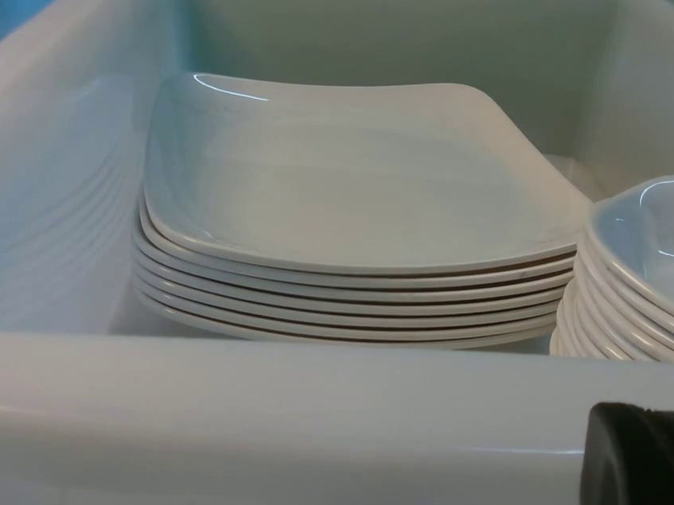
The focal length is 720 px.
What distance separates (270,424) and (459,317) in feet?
0.696

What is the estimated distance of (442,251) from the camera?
34.2cm

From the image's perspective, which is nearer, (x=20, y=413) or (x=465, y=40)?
(x=20, y=413)

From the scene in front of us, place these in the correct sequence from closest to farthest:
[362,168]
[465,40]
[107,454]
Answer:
[107,454] → [362,168] → [465,40]

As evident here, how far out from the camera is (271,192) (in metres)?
0.387

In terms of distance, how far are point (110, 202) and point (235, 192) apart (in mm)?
64

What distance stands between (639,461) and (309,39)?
50.2 cm

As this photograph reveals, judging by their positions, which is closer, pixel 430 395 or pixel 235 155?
pixel 430 395

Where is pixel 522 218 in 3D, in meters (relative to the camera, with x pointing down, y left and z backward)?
(-0.018, -0.097, -0.371)

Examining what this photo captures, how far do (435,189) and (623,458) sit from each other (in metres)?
0.316

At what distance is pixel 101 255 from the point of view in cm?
33.5

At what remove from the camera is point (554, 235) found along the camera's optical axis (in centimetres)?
34.7

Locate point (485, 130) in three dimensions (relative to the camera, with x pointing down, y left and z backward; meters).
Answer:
(-0.079, -0.096, -0.462)

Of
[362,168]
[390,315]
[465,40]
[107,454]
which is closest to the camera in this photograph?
[107,454]

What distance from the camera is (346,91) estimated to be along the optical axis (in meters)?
0.509

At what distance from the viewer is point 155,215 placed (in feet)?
1.113

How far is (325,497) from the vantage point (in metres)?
0.126

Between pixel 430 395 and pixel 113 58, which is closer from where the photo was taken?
pixel 430 395

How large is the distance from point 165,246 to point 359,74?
0.290m

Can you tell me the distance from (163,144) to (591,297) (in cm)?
24.4

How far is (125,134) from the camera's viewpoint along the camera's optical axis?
377 millimetres

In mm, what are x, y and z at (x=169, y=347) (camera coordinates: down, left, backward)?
(19, 33, -142)

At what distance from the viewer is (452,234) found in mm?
360
